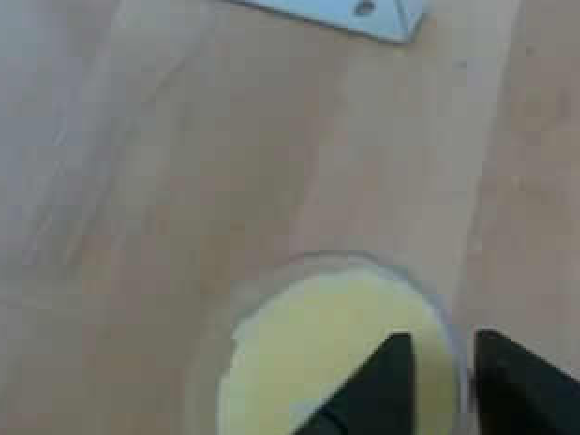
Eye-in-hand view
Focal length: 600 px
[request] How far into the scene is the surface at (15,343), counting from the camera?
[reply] 0.189 meters
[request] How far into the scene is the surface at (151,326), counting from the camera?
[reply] 0.176 meters
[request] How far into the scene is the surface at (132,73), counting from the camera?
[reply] 0.217 meters
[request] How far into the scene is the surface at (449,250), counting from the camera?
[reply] 0.149 meters
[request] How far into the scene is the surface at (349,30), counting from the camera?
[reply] 0.188 meters
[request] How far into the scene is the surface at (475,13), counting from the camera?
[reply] 0.176 meters
